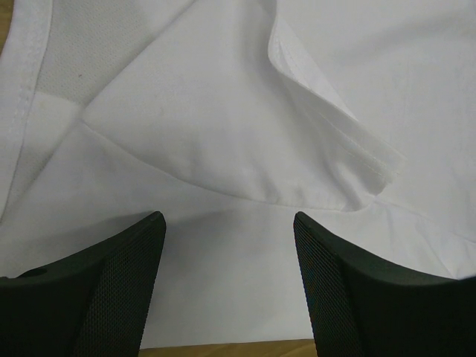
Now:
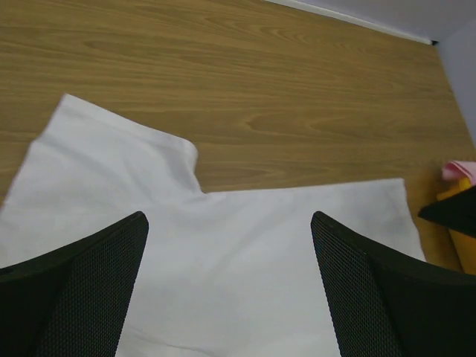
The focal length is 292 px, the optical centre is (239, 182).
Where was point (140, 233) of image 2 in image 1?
on the gripper
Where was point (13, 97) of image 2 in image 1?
out of view
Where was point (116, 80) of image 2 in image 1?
out of view
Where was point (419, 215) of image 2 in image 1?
out of view
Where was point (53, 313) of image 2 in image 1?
on the gripper
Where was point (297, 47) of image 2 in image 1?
out of view
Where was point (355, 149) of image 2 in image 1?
out of view
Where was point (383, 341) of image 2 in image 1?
on the gripper
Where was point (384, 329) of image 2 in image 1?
on the gripper
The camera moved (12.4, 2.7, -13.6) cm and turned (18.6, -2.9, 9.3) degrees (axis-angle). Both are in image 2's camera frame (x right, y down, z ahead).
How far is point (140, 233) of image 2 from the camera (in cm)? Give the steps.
Same point in image 1: it moves with the camera, so can't triangulate
Depth by eye ≈ 14.0 cm
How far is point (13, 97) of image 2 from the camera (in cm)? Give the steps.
Same point in image 1: out of view, so can't triangulate
Depth by eye ≈ 29.0 cm
